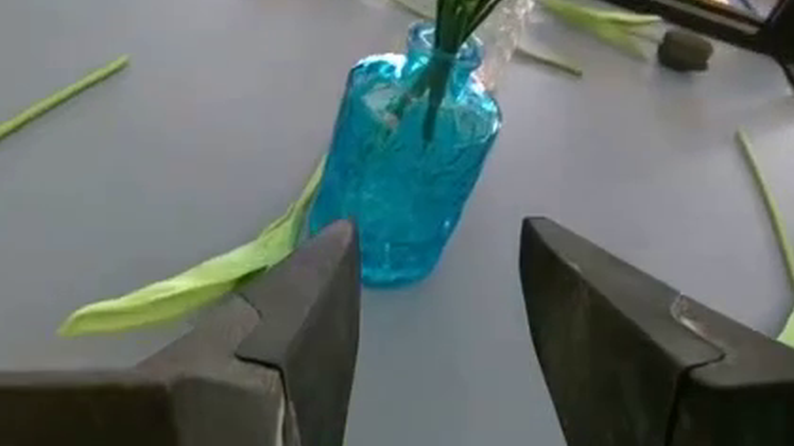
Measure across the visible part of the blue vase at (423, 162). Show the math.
Physical size: about 5.9 cm
Edges: (333, 134), (477, 180)
Apparent size = sqrt((477 - 333)^2 + (180 - 134)^2) = 151 px
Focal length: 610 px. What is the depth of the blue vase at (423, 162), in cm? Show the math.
Distance = focal length * physical size / apparent size = 610 * 5.9 / 151 = 23.8 cm
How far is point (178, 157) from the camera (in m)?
0.298
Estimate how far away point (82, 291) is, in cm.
22.8
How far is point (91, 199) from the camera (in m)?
0.263
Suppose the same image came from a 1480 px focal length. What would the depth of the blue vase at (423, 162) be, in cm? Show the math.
Distance = focal length * physical size / apparent size = 1480 * 5.9 / 151 = 57.8 cm
